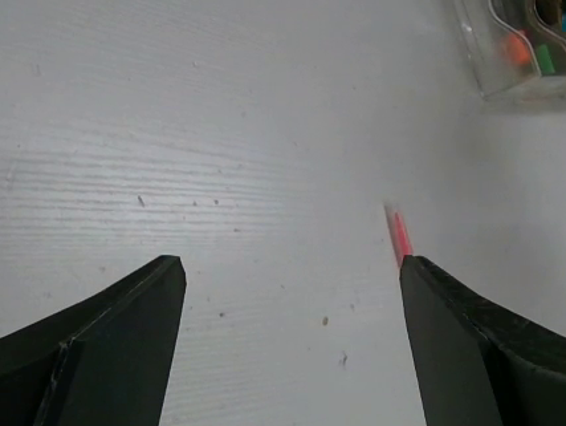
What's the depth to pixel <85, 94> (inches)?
It's about 10.4 inches away.
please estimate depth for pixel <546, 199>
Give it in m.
Roughly 0.511 metres from the viewpoint.
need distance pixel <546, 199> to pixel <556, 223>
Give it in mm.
That's roughly 26 millimetres.
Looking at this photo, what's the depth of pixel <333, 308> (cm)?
Its depth is about 32.1 centimetres.
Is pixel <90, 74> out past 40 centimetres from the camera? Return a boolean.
false
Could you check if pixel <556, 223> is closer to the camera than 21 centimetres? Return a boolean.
false
